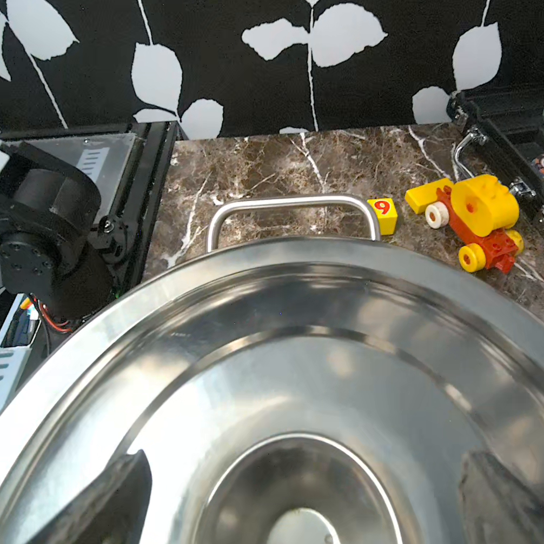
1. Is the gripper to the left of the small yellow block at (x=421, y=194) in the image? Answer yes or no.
yes
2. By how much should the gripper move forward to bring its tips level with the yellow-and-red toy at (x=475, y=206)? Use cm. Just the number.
28.7
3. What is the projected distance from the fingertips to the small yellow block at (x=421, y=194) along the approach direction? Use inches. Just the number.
14.2
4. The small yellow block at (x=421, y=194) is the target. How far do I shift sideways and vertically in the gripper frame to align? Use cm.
14.3 right, 4.3 down
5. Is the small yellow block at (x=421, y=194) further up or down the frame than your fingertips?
up
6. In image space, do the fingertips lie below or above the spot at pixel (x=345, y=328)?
below
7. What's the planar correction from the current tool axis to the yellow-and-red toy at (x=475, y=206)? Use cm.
17.4 right, 3.1 down
